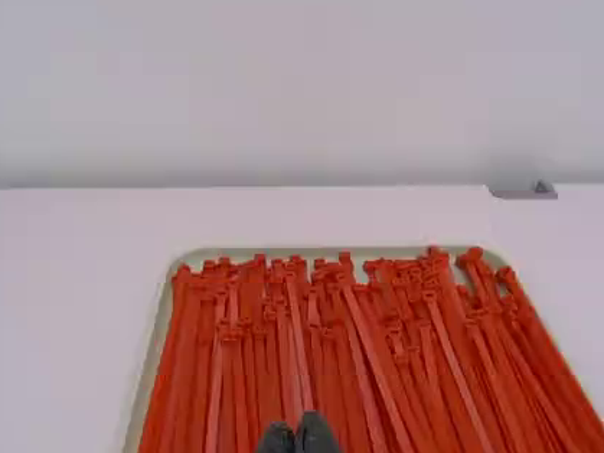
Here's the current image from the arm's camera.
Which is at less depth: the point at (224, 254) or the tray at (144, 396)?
The tray at (144, 396)
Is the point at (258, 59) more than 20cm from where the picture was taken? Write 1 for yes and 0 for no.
1
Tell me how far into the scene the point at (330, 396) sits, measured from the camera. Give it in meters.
Approximately 0.323m
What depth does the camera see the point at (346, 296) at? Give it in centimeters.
Approximately 39.3cm
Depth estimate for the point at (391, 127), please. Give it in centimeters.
Approximately 56.8cm
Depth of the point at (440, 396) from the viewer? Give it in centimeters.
Approximately 32.4cm
